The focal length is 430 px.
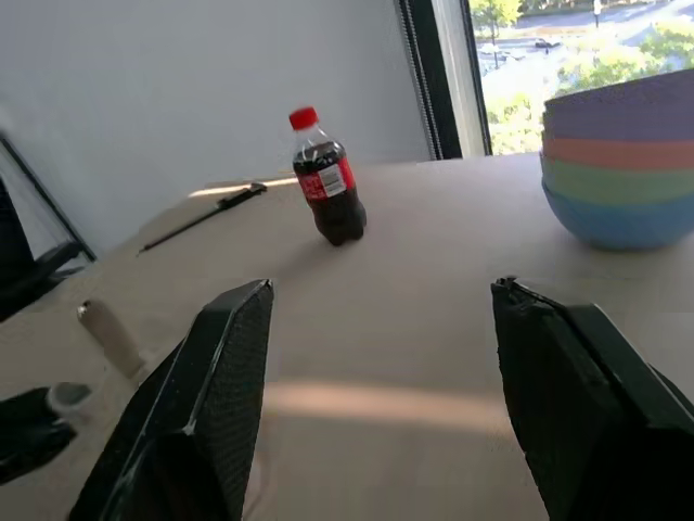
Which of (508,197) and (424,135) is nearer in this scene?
(508,197)

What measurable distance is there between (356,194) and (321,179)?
0.047 m

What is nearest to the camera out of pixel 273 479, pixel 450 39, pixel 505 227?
pixel 273 479

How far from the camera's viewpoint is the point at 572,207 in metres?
0.327

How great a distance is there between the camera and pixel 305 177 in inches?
17.80

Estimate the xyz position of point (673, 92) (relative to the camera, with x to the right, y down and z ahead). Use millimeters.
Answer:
(201, -103, 257)

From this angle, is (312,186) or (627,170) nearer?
(627,170)

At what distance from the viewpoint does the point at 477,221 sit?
45.1cm

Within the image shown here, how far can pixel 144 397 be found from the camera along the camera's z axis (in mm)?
62

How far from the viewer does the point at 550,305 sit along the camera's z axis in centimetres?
7.7

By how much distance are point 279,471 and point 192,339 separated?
0.233 metres

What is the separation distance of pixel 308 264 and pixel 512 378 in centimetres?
40.6

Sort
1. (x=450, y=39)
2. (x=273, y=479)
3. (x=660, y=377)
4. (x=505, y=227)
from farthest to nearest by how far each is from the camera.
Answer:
1. (x=450, y=39)
2. (x=505, y=227)
3. (x=273, y=479)
4. (x=660, y=377)

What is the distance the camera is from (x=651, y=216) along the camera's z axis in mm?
289

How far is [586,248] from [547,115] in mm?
115

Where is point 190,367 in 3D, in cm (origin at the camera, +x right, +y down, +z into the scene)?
(-2.3, 1.6, 6.4)

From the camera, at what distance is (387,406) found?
0.939ft

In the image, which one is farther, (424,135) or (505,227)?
(424,135)

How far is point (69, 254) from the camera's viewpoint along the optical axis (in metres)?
0.951

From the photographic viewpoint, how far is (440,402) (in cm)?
27.7

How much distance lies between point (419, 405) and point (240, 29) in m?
0.865

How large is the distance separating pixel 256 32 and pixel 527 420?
0.953 meters

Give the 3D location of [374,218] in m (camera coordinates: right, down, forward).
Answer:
(0.040, -0.054, 0.533)
